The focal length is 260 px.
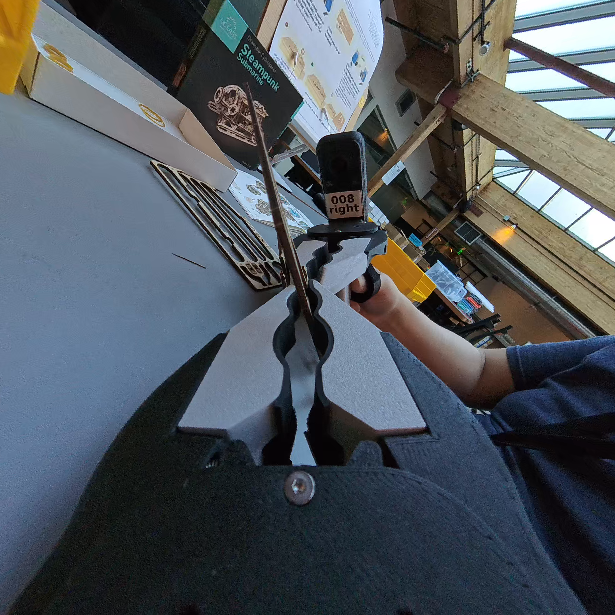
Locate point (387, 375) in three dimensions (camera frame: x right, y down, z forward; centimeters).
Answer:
(2.4, 2.1, 7.9)

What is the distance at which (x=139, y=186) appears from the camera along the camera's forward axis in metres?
0.215

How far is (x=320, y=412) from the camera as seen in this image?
0.076 metres

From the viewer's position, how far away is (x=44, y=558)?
66 mm

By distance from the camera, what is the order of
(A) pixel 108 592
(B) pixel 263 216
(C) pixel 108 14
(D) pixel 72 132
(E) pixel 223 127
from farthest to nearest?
(C) pixel 108 14, (E) pixel 223 127, (B) pixel 263 216, (D) pixel 72 132, (A) pixel 108 592

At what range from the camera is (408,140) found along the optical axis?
463.6 centimetres

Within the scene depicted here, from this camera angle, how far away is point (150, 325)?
0.134m

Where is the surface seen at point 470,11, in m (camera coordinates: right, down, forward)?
(2.047, -3.711, 3.237)

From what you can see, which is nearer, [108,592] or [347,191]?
[108,592]

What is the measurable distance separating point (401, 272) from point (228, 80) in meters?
0.596

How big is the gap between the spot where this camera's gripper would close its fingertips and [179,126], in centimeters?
41.4

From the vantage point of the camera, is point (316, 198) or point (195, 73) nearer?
point (195, 73)

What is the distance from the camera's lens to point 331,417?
70 mm

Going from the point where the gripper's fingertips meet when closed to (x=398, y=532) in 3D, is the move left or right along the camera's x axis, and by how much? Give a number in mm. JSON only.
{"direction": "right", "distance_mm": 16}

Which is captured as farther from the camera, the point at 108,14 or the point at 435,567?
the point at 108,14

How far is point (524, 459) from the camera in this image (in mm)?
256

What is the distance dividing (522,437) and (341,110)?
76.7 cm

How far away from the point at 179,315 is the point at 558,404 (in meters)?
0.390

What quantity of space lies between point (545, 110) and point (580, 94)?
79.57 inches

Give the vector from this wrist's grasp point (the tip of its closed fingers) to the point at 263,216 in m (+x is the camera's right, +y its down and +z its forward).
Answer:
(-0.064, -0.120, 0.228)

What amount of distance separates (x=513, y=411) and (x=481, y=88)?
5.735 m

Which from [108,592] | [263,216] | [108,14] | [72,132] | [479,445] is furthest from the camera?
[108,14]

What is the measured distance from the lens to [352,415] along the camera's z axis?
6.7 centimetres

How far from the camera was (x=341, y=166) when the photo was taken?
9.76 inches

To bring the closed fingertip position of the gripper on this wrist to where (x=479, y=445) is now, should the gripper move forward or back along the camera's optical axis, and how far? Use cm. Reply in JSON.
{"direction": "back", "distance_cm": 9.2}

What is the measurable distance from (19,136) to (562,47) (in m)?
6.998

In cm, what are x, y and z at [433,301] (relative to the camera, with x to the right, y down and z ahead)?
(97.1, -4.3, 198.4)
